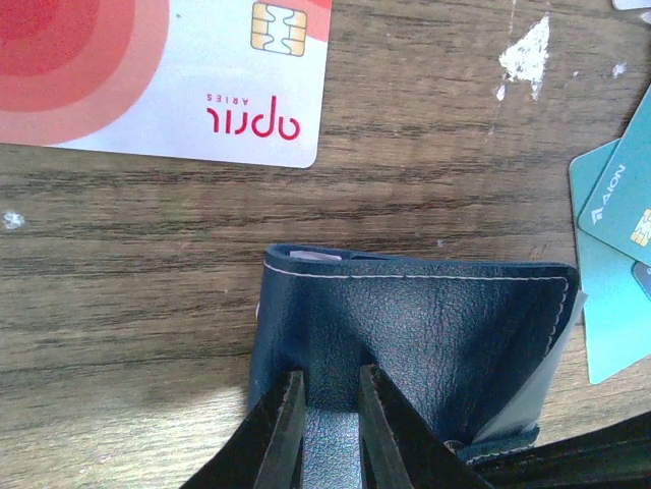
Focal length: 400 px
The spot at (239, 165) — depth?
Options: 87 millimetres | 53 millimetres | 33 millimetres | 142 millimetres
Answer: 87 millimetres
What depth does the camera see the spot at (133, 142) at?
Options: 46 millimetres | 27 millimetres | 137 millimetres | 79 millimetres
Answer: 79 millimetres
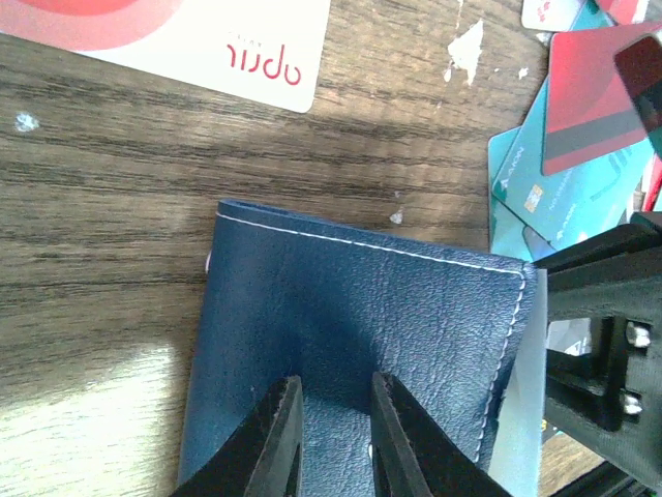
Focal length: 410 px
The spot at (51, 227) — depth?
Options: 49 millimetres | 84 millimetres | 28 millimetres | 145 millimetres
Answer: 84 millimetres
What depth does the camera see the spot at (357, 417) at?
Options: 96 millimetres | 167 millimetres | 32 millimetres | 56 millimetres
Answer: 96 millimetres
